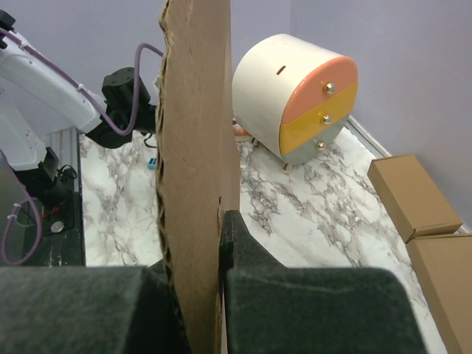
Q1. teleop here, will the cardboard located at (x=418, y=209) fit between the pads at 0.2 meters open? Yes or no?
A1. Yes.

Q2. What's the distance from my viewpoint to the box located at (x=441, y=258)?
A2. 0.501 meters.

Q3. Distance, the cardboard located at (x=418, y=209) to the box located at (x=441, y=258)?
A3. 0.093 meters.

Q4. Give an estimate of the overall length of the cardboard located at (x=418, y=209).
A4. 0.180 meters.

